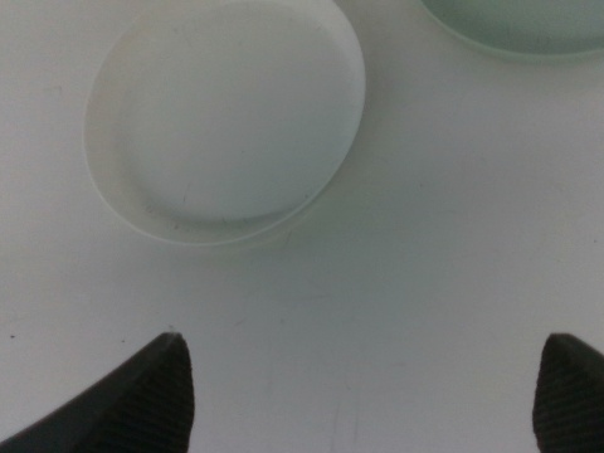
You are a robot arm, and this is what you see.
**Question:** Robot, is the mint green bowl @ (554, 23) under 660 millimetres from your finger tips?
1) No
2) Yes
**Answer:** 2

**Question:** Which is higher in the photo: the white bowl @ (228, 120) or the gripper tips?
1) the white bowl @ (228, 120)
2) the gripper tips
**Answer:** 1

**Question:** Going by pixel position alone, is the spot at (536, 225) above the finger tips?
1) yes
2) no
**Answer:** 1

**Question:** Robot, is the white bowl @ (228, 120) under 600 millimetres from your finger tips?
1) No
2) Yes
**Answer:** 2

